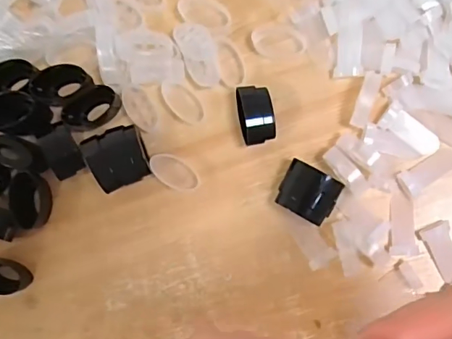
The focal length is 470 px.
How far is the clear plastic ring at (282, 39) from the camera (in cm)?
28.5
